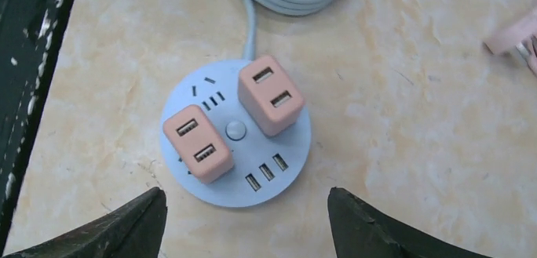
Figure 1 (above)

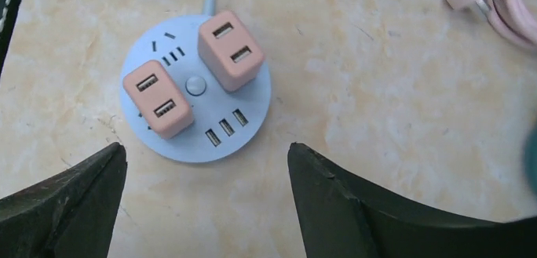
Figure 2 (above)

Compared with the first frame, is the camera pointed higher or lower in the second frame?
lower
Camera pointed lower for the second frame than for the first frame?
yes
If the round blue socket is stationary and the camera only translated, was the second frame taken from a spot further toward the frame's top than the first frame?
no
